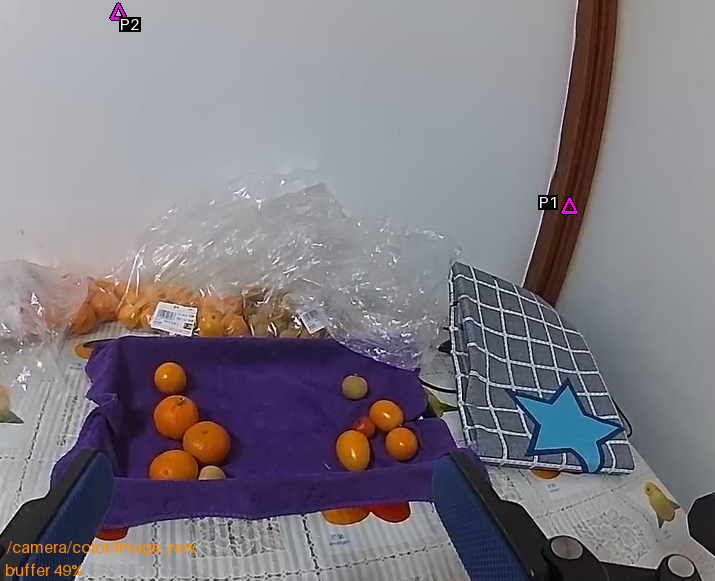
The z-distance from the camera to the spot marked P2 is 44.6 centimeters.
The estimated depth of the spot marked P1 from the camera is 76.2 centimeters.
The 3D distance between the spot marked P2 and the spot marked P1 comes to 78.2 centimeters.
